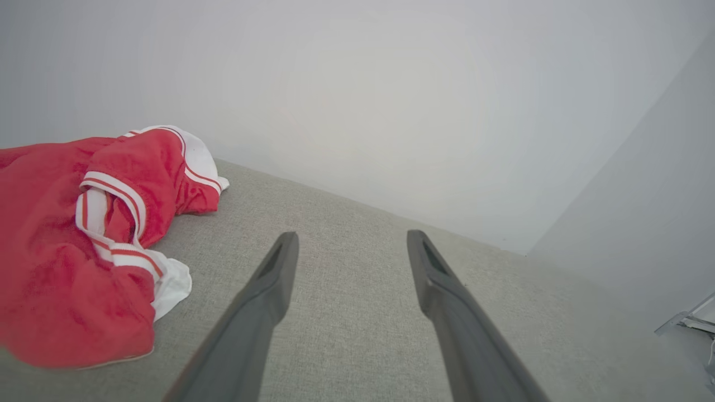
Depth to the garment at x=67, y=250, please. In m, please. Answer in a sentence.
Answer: The garment at x=67, y=250 sits 0.177 meters from the camera.
